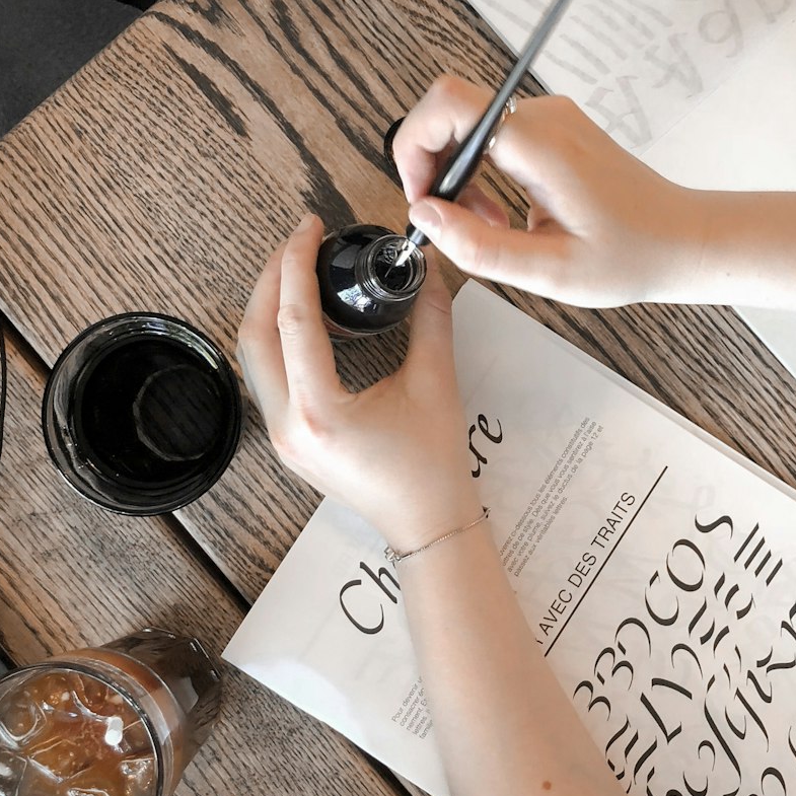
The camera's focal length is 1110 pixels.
> Estimate how far pixel (x=526, y=439) lies from the ink bottle at pixel (x=366, y=280) in the physical scene.
a: 4.6 inches
b: 9.1 inches
c: 2.3 inches
a: 4.6 inches
> Estimate how far the silver chain bracelet at pixel (x=433, y=544) lies from the glass of black coffee at pixel (x=142, y=414) in the physical scene.
a: 3.2 inches
b: 15.3 inches
c: 9.1 inches
d: 5.4 inches
d: 5.4 inches
> Estimate how far the drinking glass at pixel (x=80, y=752) lies from pixel (x=776, y=727) in the physical scene.
a: 11.4 inches
b: 6.2 inches
c: 39.1 inches
d: 21.2 inches
a: 11.4 inches
> Estimate how far pixel (x=522, y=488) lies from pixel (x=574, y=31) in the physical scene.
a: 7.9 inches
b: 12.3 inches
c: 5.1 inches
a: 7.9 inches
> For this image, determine the depth of the ink bottle at pixel (x=366, y=280).
a: 26.2 inches
b: 10.3 inches
c: 16.4 inches
d: 6.4 inches
c: 16.4 inches
> Depth estimate for the silver chain bracelet at pixel (x=433, y=544), please.
a: 17.8 inches
b: 29.6 inches
a: 17.8 inches
> What's the camera depth reading for pixel (x=522, y=488)?
a: 64.6 inches
b: 19.1 inches
c: 35.2 inches
b: 19.1 inches
